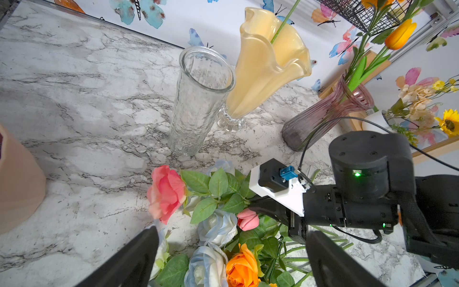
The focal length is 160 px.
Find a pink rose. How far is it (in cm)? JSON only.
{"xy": [249, 220], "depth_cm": 27.7}
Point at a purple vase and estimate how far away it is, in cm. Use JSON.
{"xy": [345, 102], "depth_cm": 34.5}
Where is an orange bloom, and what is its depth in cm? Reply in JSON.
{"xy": [241, 267], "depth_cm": 23.0}
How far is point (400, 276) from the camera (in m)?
0.467
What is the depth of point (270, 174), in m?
0.200
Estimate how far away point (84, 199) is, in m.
0.256
